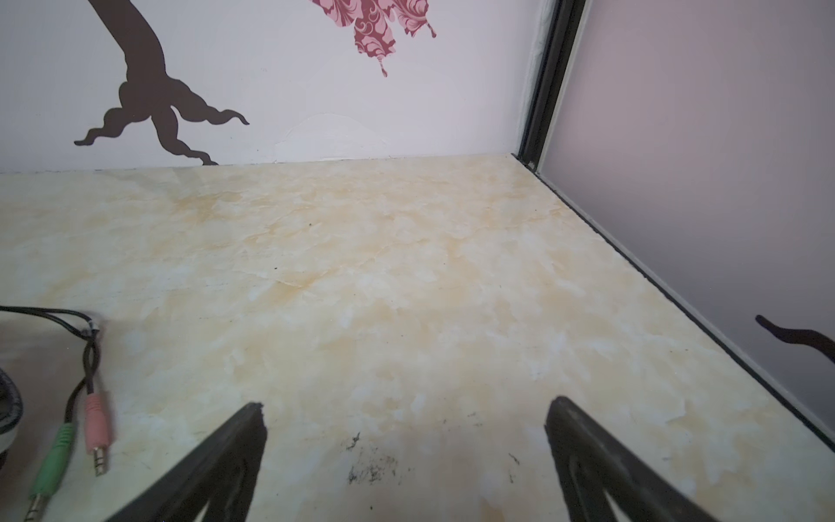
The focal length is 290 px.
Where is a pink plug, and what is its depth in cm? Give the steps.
Position in the image: (97, 430)
Edges: (92, 393), (102, 474)
Size in the image = sqrt((102 - 92)^2 + (474 - 393)^2) = 82 px
Physical size ≈ 4.6 cm
Distance = focal length * physical size / size in the image = 290 * 4.6 / 82 = 16.3 cm
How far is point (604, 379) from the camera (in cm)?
19.7
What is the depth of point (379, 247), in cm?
30.3
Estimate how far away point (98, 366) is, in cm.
19.9
